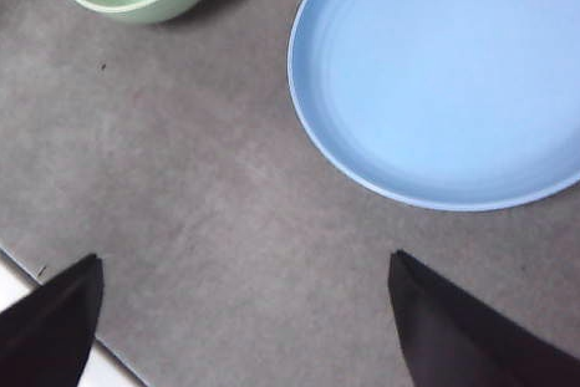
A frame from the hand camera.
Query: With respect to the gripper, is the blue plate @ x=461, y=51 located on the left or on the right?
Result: right
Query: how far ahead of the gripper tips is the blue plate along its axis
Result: approximately 23.8 cm
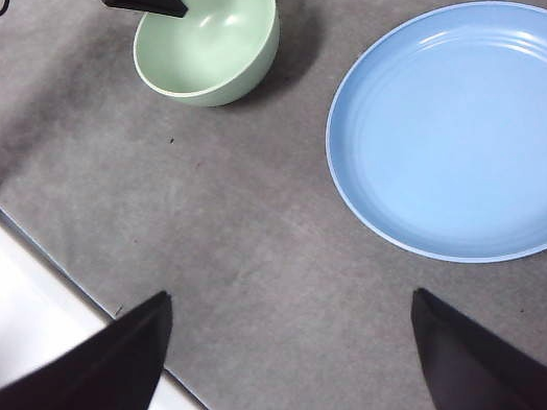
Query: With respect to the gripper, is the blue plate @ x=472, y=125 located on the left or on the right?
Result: right
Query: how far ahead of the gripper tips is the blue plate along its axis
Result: approximately 24.0 cm
